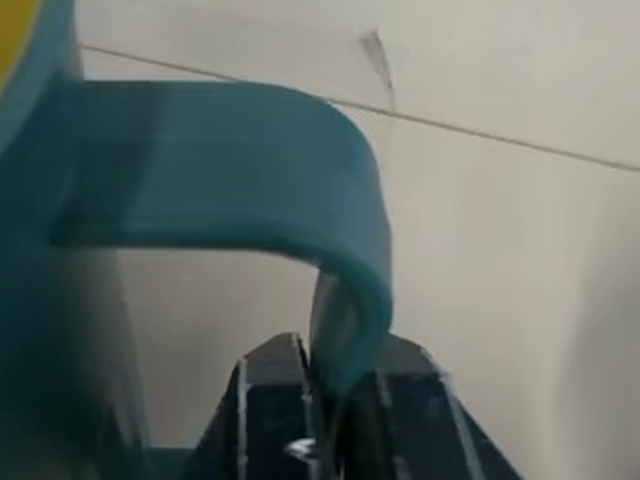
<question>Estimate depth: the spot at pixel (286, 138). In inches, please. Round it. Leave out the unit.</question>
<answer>3</answer>
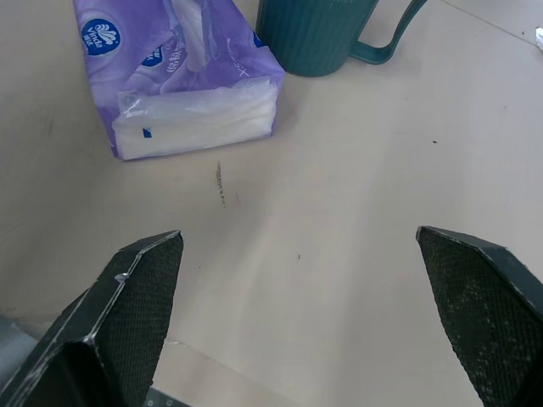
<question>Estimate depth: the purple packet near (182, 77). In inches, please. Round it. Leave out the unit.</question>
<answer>7</answer>
